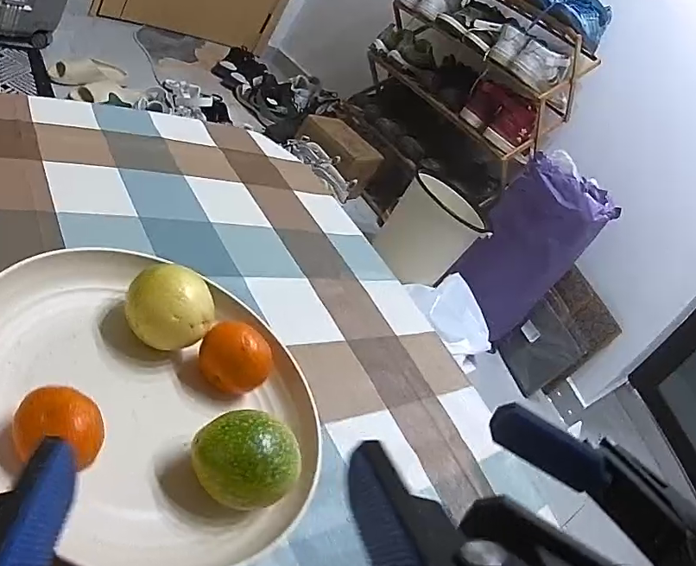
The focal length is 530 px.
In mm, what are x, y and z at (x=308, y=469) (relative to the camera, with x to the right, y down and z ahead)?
(-18, 96, 264)

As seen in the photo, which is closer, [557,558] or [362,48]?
[557,558]

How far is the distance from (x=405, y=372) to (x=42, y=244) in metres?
0.288

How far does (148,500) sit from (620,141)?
1.642 metres

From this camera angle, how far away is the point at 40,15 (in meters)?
1.338

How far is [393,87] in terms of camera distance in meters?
1.893

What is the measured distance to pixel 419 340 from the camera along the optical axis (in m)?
0.474

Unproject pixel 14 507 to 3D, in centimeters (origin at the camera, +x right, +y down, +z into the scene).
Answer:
(-5.7, 4.0, 7.4)

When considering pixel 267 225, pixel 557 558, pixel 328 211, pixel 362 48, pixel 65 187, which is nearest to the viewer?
pixel 557 558

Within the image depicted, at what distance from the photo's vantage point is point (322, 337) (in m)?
0.394

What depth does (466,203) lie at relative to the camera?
1.509m

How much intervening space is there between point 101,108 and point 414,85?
1.370 metres

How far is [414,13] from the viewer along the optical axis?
1606 mm

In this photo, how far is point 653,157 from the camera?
54.42 inches

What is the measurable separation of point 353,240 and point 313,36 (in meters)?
2.180

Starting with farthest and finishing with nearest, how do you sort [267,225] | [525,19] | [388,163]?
[388,163]
[525,19]
[267,225]

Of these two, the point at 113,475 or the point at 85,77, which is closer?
the point at 113,475

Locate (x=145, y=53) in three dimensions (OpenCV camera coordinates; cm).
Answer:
(-74.1, -91.2, 182.9)

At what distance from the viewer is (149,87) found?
5.278ft

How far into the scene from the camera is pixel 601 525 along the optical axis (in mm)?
1351

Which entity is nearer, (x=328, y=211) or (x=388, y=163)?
(x=328, y=211)

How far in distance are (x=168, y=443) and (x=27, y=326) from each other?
9.7 cm

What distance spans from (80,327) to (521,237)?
130.3cm
